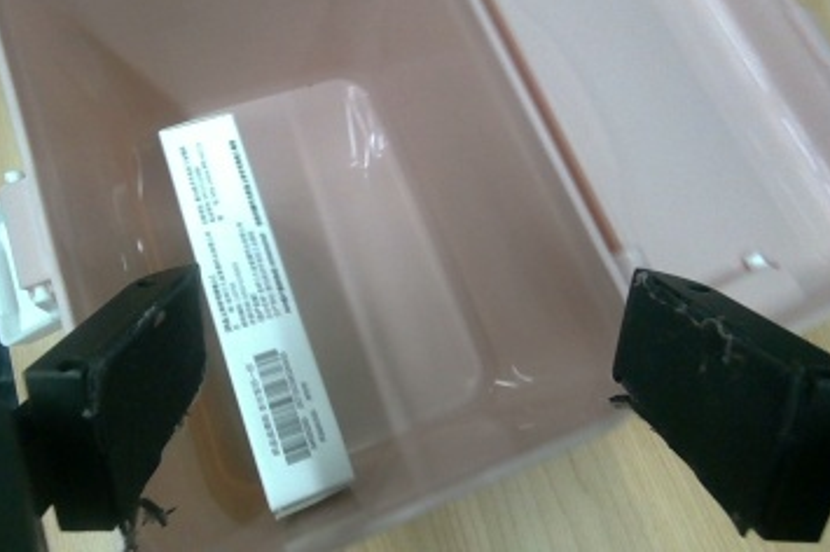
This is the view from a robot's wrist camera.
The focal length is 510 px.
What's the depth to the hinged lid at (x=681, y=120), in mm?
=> About 210 millimeters.
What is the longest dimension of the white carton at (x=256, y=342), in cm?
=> Probably 14.1 centimeters.
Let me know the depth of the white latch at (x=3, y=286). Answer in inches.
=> I'd estimate 6.3 inches.
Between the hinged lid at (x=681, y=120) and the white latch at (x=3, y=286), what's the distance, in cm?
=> 26.1 centimeters
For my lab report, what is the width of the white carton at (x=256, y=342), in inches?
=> 1.1 inches wide.
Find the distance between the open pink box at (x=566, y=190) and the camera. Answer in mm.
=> 163 millimeters, roughly.
